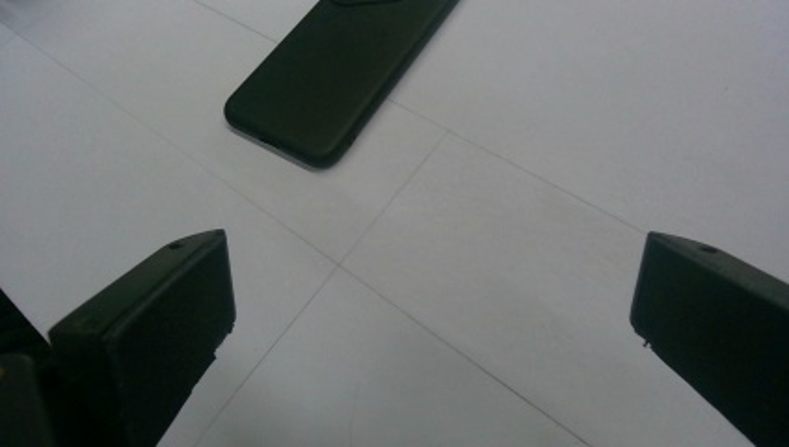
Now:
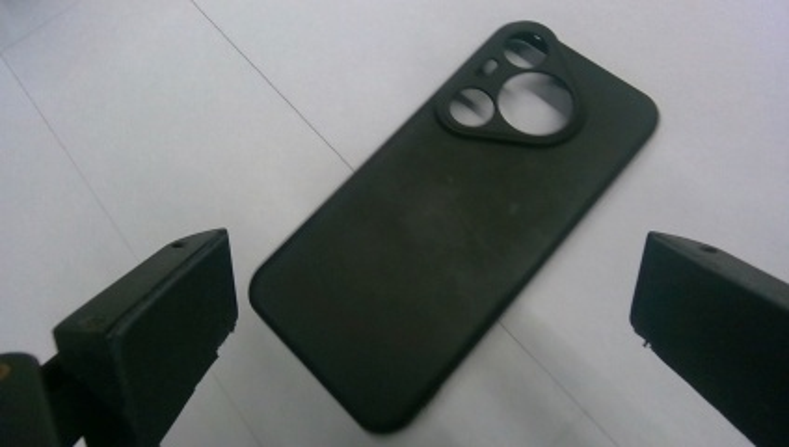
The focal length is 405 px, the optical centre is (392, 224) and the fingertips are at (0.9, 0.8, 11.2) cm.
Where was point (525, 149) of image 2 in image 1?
[384, 4]
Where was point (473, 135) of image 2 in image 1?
[353, 3]
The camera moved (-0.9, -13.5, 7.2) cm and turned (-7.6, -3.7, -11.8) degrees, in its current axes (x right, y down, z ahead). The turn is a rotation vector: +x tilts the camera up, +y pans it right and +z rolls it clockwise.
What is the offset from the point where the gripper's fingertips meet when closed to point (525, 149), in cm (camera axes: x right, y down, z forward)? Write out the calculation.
In image 1: (384, 4)
Lens distortion: small
With the camera's turn undone = (384, 4) rotated by (7.6, 3.7, 11.8) degrees = (466, -66)
Shift in y = -66 - 149 = -215 px
Pixels from centre = -66 - 224 = -290 px
Depth = (focal length * move down - pixels from centre * move ahead) / shift = (405 * (-13.5) - (-290) * 7.2) / (-215) = (-5467.5 - (-2088)) / (-215) = -3379.5 / (-215) = 15.7 cm
Right of the camera = (x - centre x) * depth / focal length = (525 - 392) * 15.7 / 405 = 5.2 cm
Down from the camera = (y - centre y) * depth / focal length = (149 - 224) * 15.7 / 405 = -2.9 cm
From the fingertips = (right, down, depth) - fingertips = (5.2, -2.9, 15.7) - (0.9, 0.8, 11.2) = (4.3, -3.7, 4.5) cm
Would the fingertips close on that exact spot? no
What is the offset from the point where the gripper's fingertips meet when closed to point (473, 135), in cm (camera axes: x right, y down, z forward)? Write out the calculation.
In image 1: (353, 3)
Lens distortion: small
With the camera's turn undone = (353, 3) rotated by (7.6, 3.7, 11.8) degrees = (433, -73)
Shift in y = -73 - 135 = -208 px
Pixels from centre = -73 - 224 = -297 px
Depth = (focal length * move down - pixels from centre * move ahead) / shift = (405 * (-13.5) - (-297) * 7.2) / (-208) = (-5467.5 - (-2138.4)) / (-208) = -3329.1 / (-208) = 16.0 cm
Right of the camera = (x - centre x) * depth / focal length = (473 - 392) * 16.0 / 405 = 3.2 cm
Down from the camera = (y - centre y) * depth / focal length = (135 - 224) * 16.0 / 405 = -3.5 cm
From the fingertips = (right, down, depth) - fingertips = (3.2, -3.5, 16.0) - (0.9, 0.8, 11.2) = (2.3, -4.3, 4.8) cm
Would the fingertips close on that exact spot? no
